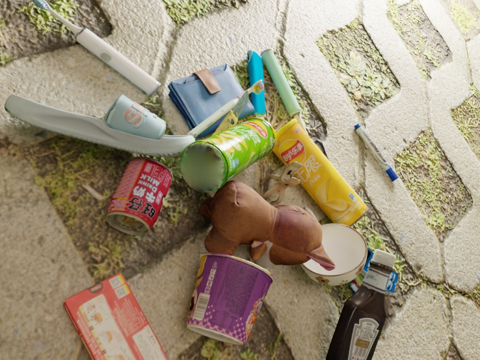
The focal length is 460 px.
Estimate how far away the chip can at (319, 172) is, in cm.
83.1
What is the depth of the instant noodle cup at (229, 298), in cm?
62.8
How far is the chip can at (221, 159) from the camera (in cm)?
69.7
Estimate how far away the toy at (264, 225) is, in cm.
69.6
